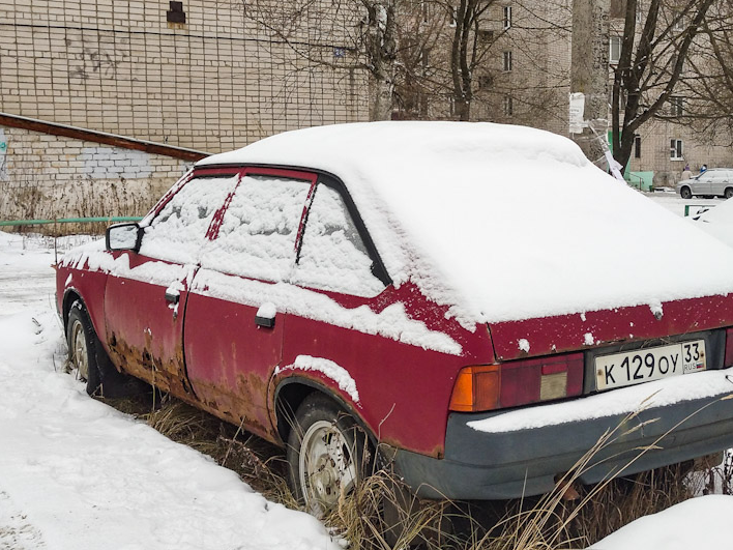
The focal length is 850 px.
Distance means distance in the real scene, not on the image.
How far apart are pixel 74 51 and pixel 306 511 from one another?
596 inches

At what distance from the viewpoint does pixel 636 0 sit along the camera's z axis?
45.9 feet

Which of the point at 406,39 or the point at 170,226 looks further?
the point at 406,39

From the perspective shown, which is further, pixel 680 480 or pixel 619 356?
pixel 680 480

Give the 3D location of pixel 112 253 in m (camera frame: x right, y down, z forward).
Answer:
(-1.49, -0.13, 5.13)

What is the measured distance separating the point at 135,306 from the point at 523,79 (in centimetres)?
3406

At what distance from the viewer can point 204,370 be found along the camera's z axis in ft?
13.3

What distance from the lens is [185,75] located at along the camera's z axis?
689 inches

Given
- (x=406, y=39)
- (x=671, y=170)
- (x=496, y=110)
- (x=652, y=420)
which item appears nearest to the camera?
(x=652, y=420)

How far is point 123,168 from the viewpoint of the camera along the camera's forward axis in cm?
1654

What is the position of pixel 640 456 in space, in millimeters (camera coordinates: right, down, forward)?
(953, 632, 2924)

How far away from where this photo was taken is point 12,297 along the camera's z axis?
9.31m

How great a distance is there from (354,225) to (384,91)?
33.4 ft

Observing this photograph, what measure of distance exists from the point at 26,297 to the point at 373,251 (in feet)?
23.6

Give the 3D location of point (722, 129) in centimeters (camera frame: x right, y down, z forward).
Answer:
(1601, -652, 3720)

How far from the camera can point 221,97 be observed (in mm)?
17810

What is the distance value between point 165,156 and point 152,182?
563 mm

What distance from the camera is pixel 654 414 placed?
2920 millimetres

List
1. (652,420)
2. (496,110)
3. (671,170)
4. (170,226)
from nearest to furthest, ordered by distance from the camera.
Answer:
(652,420), (170,226), (496,110), (671,170)

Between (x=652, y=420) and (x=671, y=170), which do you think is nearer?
(x=652, y=420)

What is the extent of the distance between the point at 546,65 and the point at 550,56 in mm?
1041

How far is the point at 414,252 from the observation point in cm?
295

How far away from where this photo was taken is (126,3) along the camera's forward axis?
16.9 metres
